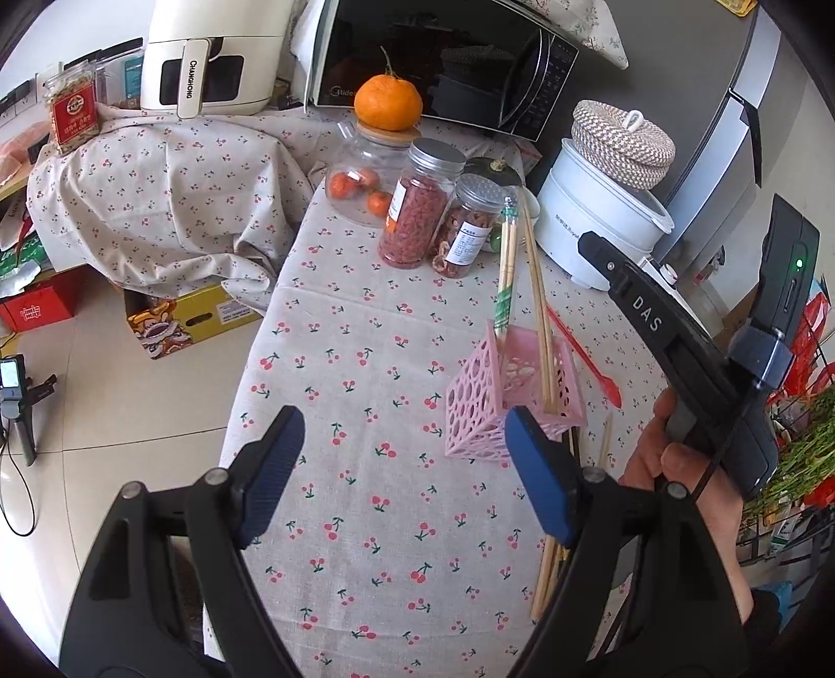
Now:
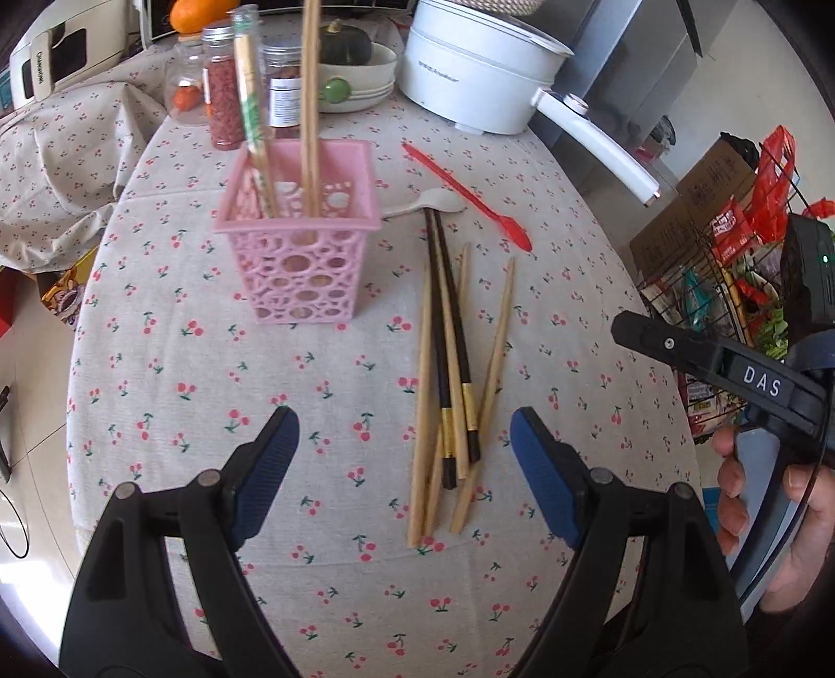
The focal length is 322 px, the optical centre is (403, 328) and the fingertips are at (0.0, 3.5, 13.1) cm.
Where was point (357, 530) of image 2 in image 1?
[500, 608]
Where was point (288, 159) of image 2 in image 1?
[517, 345]
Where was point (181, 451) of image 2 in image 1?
[372, 552]
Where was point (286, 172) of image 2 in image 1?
[514, 354]
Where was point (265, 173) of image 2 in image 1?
[503, 355]
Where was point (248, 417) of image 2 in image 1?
[435, 529]
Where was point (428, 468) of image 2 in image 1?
[549, 567]
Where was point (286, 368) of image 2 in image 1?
[466, 494]
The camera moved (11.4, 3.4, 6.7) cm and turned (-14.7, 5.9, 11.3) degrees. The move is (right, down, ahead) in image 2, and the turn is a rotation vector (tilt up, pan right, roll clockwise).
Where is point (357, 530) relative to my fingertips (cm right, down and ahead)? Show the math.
Same point in image 1: (500, 608)
Lens distortion: too large to triangulate
Depth by eye ≈ 15.3 cm
Right of the camera ≈ -2.6 cm
Down from the camera ≈ 11.3 cm
From the fingertips = (right, down, depth) - fingertips = (-2.6, 11.3, 15.3) - (0.0, 3.5, 13.1) = (-2.6, 7.8, 2.2) cm
Between the fingers? no
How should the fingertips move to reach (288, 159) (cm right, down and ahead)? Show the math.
Same point in image 1: (517, 345)
Lens distortion: too large to triangulate
Depth by eye ≈ 15.3 cm
Right of the camera ≈ -6.4 cm
Down from the camera ≈ -9.4 cm
From the fingertips = (right, down, depth) - fingertips = (-6.4, -9.4, 15.3) - (0.0, 3.5, 13.1) = (-6.4, -12.9, 2.2) cm
Between the fingers? no
